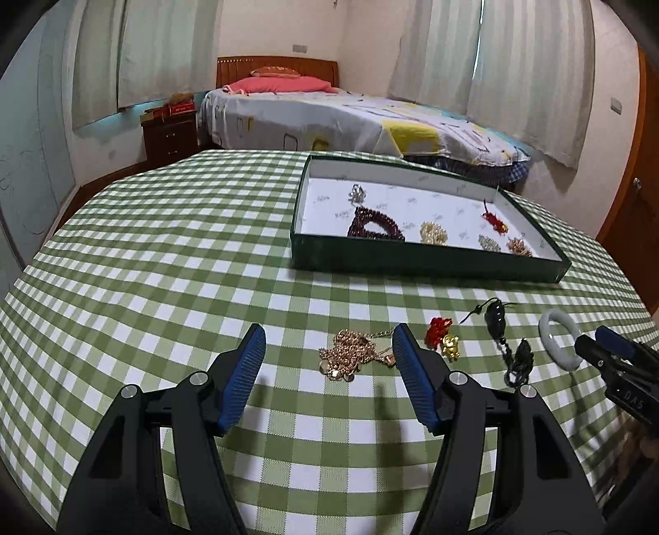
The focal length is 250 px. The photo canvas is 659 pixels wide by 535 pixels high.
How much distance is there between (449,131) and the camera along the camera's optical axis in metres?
0.812

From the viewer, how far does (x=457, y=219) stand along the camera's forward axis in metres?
0.307

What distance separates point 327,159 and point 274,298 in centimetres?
24.3

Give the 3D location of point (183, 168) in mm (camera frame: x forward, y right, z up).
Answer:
(379, -265, 176)

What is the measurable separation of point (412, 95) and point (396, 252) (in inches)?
84.36

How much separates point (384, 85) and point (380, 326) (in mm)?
2528

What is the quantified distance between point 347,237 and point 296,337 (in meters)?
0.079

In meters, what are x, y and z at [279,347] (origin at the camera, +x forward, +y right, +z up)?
(0.152, -0.031, -0.051)

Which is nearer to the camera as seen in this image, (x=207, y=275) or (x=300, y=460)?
(x=300, y=460)

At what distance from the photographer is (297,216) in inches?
8.47

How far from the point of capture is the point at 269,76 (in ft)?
5.481

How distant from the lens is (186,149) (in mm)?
1661

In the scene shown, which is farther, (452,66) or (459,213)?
(452,66)

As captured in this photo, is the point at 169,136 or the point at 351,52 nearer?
the point at 169,136

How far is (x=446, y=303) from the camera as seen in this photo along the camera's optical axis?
0.192 m

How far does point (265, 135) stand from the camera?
0.951 meters

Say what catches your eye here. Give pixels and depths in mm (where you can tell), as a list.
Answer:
- dark red bead bracelet (373, 224)
- gold chain (352, 355)
- pale jade bangle (558, 338)
- black corded pendant (496, 321): 166 mm
- round table (165, 255): 204 mm
- dark nightstand (171, 134): 1496 mm

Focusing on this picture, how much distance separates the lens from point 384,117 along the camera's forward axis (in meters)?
0.585
